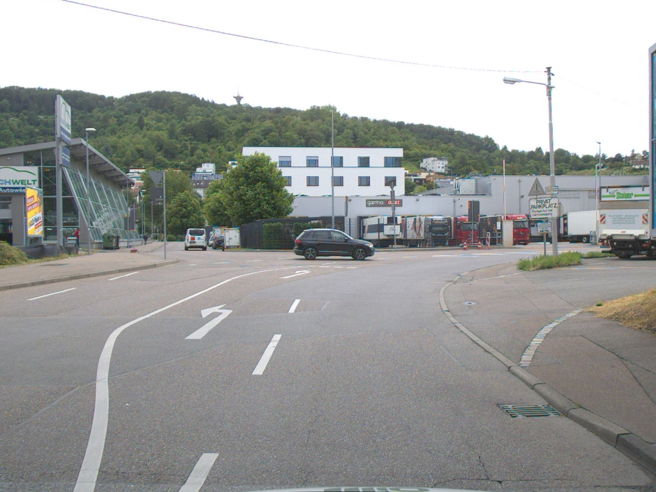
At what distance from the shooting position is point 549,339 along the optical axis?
955cm

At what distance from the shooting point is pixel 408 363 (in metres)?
8.16

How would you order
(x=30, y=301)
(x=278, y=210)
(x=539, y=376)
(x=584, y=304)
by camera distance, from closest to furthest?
(x=539, y=376)
(x=584, y=304)
(x=30, y=301)
(x=278, y=210)

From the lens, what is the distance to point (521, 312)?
13.2 metres

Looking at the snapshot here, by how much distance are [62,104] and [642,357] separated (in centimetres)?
4345

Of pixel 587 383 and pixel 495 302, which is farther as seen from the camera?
pixel 495 302

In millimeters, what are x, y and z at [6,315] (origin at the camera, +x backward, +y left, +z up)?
(-13106, 6291, -1307)

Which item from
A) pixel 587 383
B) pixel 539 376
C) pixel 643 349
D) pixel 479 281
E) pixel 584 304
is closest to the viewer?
pixel 587 383

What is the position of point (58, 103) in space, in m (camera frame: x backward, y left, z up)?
(-43.13, 17.46, 8.78)

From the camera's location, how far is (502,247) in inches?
2142

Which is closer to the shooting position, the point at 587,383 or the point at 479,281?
the point at 587,383

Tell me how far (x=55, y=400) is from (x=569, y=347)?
6407 millimetres

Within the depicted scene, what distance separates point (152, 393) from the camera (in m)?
6.39

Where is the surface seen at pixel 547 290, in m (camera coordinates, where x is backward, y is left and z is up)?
(-17.85, -5.94, -1.14)

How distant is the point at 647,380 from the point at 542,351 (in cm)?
207

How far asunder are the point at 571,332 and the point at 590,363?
2.37m

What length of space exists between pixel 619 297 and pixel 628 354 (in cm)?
693

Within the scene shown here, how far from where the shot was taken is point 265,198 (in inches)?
2433

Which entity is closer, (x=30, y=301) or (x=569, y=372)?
(x=569, y=372)

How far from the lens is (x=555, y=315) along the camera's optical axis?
12.4 metres

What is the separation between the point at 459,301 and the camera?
51.4 feet

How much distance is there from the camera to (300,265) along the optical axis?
3179 centimetres

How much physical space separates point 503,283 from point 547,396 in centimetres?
1511
